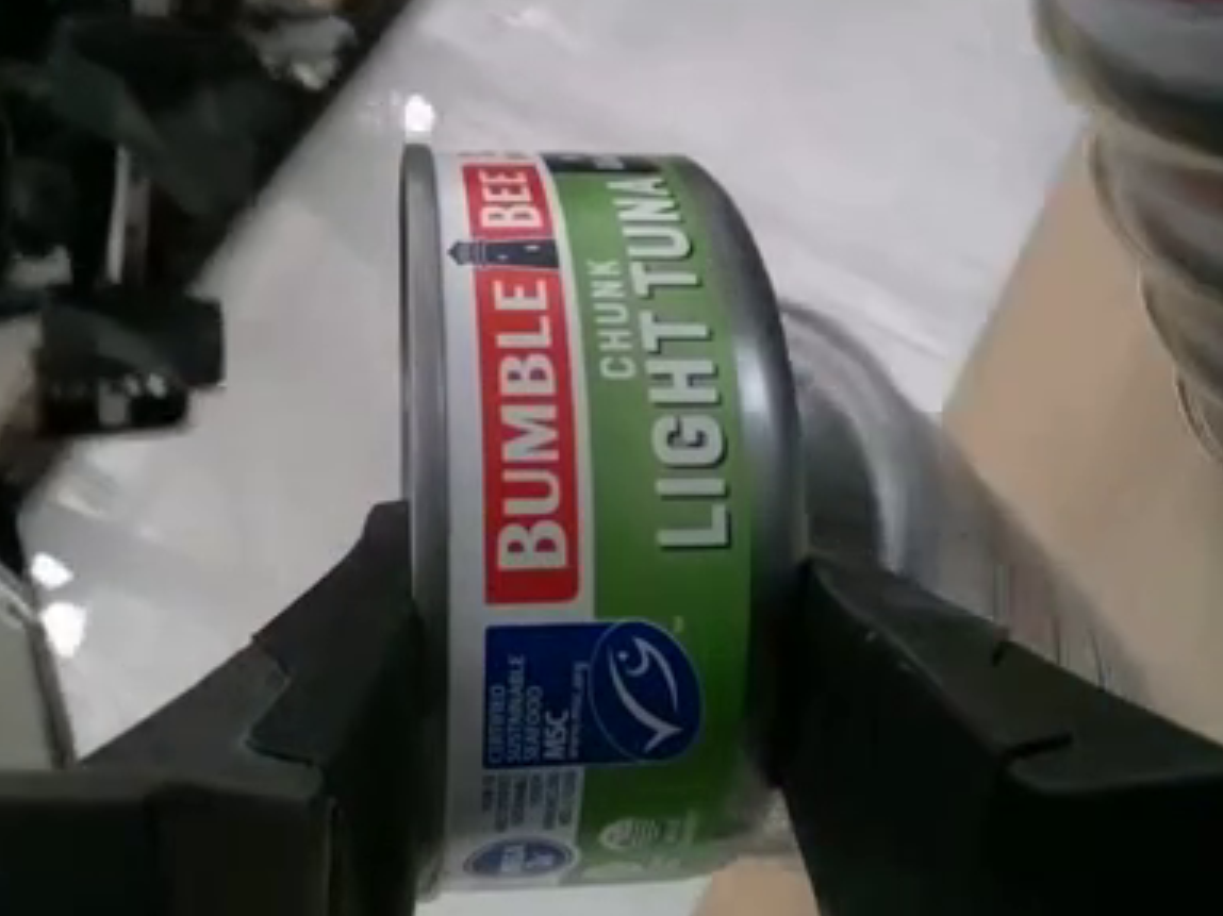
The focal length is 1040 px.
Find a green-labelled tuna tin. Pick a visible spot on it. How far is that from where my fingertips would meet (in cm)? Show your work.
Where the fingertips would meet: pixel (595, 554), depth ~ 10.9 cm
Green-labelled tuna tin: pixel (598, 384), depth ~ 9.2 cm
Forward = object depth - fingertip depth = 9.2 - 10.9 = -1.7 cm
Right of the fingertips ~ -0.1 cm
Down from the fingertips ~ -1.8 cm
Straight-line distance = sqrt(forward**2 + right**2 + down**2) = sqrt((-1.7)**2 + (-0.1)**2 + (-1.8)**2) = 2.5 cm
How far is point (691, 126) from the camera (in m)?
0.501
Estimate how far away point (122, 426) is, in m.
0.375
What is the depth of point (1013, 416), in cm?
29.3
